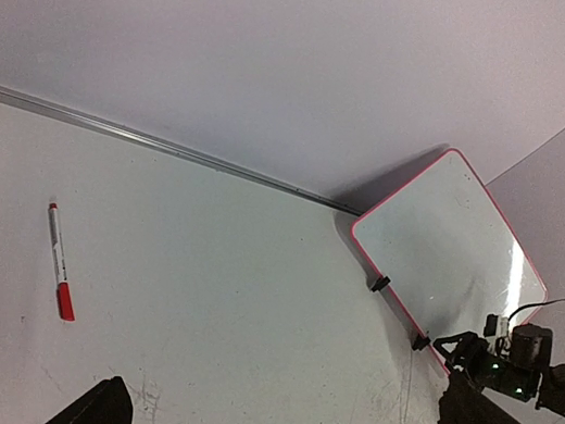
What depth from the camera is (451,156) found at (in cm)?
71.0

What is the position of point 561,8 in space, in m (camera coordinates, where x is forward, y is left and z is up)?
(0.447, -0.482, 0.355)

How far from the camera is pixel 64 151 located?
43.4cm

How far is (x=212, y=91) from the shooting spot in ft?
1.76

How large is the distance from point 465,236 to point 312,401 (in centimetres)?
45.6

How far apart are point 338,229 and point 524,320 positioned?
46.8 centimetres

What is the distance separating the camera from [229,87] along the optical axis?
53.8cm

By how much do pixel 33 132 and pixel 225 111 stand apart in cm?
29.7

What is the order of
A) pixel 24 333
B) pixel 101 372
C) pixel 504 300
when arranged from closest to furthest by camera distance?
pixel 24 333 → pixel 101 372 → pixel 504 300

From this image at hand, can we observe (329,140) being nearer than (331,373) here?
No

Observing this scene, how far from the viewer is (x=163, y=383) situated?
1.189 ft

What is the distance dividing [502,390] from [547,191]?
0.53 metres

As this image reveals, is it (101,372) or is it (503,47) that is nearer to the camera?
(101,372)

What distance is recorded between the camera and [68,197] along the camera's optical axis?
1.332 feet

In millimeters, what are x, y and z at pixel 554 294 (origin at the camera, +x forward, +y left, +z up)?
(683, -630, -189)

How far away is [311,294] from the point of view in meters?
0.59

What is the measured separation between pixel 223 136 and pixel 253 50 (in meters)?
0.17

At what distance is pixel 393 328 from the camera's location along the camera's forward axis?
68.7 centimetres

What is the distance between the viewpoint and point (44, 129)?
1.399 ft

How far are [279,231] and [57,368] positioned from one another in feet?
1.36

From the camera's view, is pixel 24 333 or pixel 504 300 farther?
pixel 504 300

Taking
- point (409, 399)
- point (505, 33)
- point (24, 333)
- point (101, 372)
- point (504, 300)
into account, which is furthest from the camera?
point (504, 300)

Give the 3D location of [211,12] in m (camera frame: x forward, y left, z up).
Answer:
(0.428, 0.093, 0.259)
